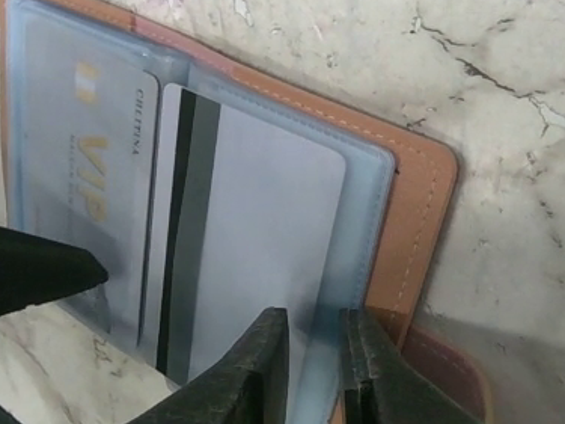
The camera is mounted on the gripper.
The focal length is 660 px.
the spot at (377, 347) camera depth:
0.114 meters
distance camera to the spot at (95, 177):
0.199 meters
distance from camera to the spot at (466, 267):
0.133 meters
